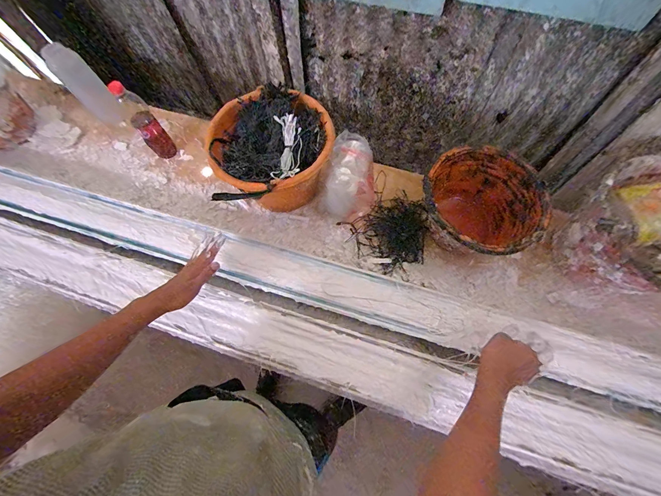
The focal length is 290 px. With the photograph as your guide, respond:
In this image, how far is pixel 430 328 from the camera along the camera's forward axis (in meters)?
0.63

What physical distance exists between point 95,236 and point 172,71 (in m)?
1.23

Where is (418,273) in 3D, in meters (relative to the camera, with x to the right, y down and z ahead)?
(0.222, 0.064, 0.738)

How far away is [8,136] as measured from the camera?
0.84 meters

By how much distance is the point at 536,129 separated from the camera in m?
1.10

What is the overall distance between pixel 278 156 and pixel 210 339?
430 mm

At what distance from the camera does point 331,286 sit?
691mm

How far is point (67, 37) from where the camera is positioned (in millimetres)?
1420

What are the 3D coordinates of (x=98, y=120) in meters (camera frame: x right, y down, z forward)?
(-0.769, -0.421, 0.964)

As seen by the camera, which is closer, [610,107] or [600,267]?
[600,267]

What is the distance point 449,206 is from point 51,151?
1166 mm

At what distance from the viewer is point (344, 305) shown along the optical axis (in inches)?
26.47

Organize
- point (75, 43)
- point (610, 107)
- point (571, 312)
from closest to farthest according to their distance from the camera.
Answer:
1. point (571, 312)
2. point (610, 107)
3. point (75, 43)

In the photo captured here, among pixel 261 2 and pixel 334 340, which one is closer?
pixel 334 340

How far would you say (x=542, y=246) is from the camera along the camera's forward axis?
28.58 inches

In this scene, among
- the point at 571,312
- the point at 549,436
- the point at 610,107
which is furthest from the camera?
the point at 610,107

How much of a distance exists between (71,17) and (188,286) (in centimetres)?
169.7

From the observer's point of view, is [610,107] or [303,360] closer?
[303,360]

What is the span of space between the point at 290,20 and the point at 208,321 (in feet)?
3.37

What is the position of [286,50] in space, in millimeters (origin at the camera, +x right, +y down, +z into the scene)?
(-170, -754, 1114)

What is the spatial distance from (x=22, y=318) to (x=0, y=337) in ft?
0.39

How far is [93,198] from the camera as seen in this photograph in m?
0.76

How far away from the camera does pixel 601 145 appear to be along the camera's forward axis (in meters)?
0.84
